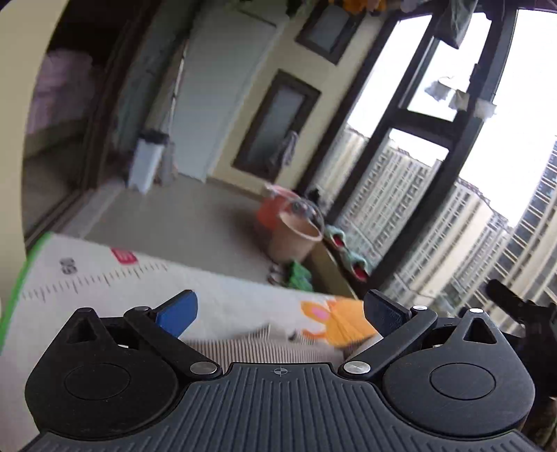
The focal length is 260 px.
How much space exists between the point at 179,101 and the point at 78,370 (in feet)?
7.18

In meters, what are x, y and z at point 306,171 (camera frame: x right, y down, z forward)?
(0.251, -0.538, 2.388)

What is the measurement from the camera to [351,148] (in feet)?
6.59

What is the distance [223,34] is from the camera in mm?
1601

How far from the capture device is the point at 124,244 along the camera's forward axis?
1.10 m

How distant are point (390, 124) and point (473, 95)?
26.88 inches

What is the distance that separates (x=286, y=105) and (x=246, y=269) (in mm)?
1457

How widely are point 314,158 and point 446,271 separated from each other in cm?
163.7

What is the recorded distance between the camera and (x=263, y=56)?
5.818 ft

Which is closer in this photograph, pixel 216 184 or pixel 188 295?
pixel 188 295

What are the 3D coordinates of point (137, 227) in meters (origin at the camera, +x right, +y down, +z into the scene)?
(-0.764, -0.009, 1.257)

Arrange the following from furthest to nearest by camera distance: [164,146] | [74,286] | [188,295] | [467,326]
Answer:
[164,146] > [74,286] > [188,295] > [467,326]

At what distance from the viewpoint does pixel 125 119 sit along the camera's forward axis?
1652 millimetres

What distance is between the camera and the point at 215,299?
380 millimetres

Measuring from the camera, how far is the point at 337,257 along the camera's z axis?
5.174 feet

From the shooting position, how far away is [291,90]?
199.9cm

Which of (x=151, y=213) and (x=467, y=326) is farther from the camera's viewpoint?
(x=151, y=213)

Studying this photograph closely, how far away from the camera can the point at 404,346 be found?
0.222ft

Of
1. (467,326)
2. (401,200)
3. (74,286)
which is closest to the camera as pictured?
(467,326)

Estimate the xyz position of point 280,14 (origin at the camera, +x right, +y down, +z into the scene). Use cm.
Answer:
(1.3, -176.0, 158.9)

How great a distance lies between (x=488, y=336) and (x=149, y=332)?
4.55 inches

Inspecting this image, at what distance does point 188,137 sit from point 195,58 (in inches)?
26.62

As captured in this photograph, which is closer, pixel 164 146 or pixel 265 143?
pixel 164 146
